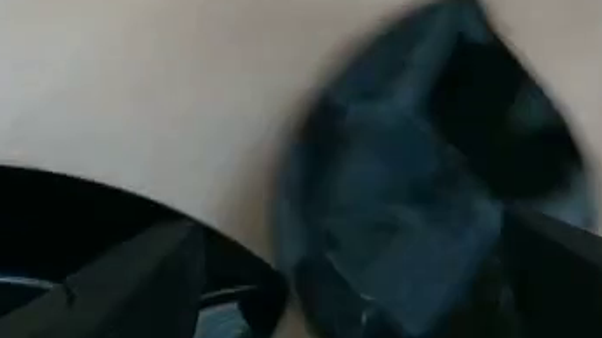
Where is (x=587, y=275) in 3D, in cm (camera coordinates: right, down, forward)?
(4.0, 1.5, 8.1)

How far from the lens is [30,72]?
125 mm

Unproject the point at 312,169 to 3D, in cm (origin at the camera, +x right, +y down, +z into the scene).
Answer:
(0.2, 0.0, 12.4)

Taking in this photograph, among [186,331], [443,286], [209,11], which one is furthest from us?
[209,11]

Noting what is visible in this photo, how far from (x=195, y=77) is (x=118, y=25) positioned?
0.073 feet

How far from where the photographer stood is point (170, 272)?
87mm

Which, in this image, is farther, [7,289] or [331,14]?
[331,14]

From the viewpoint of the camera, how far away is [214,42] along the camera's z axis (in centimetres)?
14.3

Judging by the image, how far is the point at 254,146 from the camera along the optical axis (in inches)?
5.62

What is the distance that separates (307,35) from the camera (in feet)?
0.506

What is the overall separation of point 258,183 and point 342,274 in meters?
0.035

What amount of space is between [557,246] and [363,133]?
1.91 inches

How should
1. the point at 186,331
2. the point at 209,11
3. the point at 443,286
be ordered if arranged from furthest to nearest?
the point at 209,11, the point at 443,286, the point at 186,331

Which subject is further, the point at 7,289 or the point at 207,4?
the point at 207,4

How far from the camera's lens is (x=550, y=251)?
89mm

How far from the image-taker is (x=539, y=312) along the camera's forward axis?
0.095 m

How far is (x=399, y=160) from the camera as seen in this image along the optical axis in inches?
4.90

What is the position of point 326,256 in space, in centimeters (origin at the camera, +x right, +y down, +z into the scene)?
(0.5, 1.8, 11.9)

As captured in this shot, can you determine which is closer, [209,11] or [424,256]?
[424,256]

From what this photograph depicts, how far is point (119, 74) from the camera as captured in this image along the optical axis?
0.435ft

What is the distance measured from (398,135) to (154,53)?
0.203 feet

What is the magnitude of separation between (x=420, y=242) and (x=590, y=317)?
1.71 inches

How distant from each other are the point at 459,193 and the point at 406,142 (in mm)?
16
